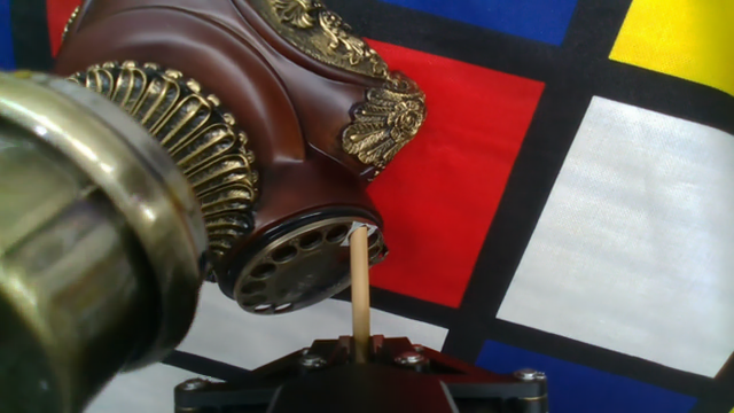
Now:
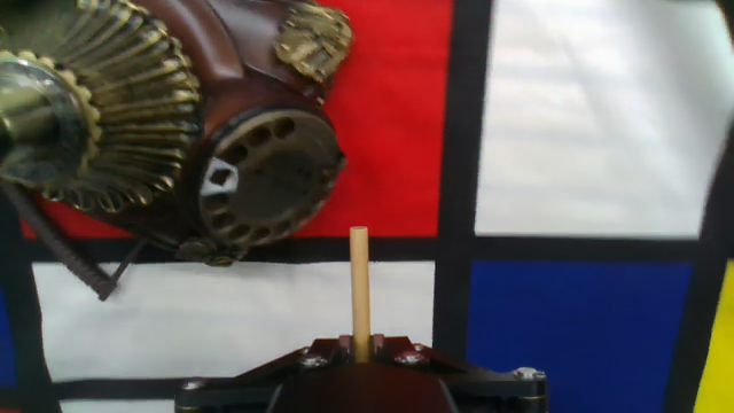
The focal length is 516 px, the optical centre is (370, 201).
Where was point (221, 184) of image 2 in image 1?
[260, 275]
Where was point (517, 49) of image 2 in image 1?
[595, 163]
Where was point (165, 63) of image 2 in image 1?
[227, 163]
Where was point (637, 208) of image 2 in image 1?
[665, 336]
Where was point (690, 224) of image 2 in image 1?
[712, 368]
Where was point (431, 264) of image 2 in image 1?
[445, 331]
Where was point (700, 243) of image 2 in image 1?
[713, 384]
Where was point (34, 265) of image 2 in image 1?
hidden
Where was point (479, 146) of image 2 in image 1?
[526, 243]
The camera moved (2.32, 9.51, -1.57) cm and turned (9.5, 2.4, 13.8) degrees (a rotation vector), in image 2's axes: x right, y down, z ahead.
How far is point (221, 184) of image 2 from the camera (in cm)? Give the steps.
Same point in image 1: (260, 275)
Lens distortion: small
Corrected for the turn = (260, 275) rotated by (-9.5, -2.4, -13.8) degrees = (265, 394)
Disparity in y = 394 - 184 = 210 px
Pixels from centre = 394 - 201 = 193 px
Depth = (focal length * move down - pixels from centre * move ahead) / disparity = (516 * 9.51 - 193 * (-1.57)) / 210 = (4907.16 - (-303.01)) / 210 = 5210.17 / 210 = 24.8 cm
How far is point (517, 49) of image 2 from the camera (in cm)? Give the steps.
Same point in image 1: (595, 163)
Lens distortion: small
Corrected for the turn = (595, 163) rotated by (-9.5, -2.4, -13.8) degrees = (563, 199)
Disparity in y = 199 - 49 = 150 px
Pixels from centre = 199 - 201 = -2 px
Depth = (focal length * move down - pixels from centre * move ahead) / disparity = (516 * 9.51 - (-2) * (-1.57)) / 150 = (4907.16 - 3.14) / 150 = 4904.02 / 150 = 32.7 cm
